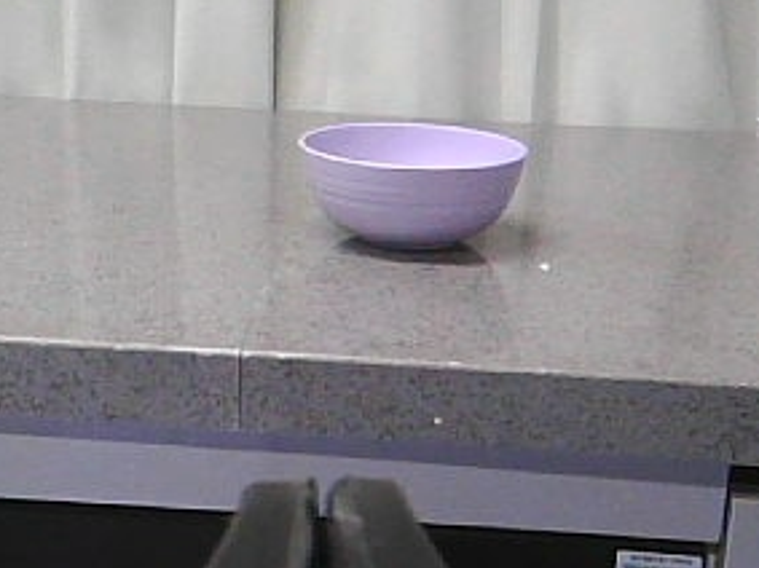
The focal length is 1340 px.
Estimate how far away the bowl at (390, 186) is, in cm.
74.9
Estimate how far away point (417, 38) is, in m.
1.204
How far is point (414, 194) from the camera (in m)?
0.727
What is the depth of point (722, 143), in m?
1.142
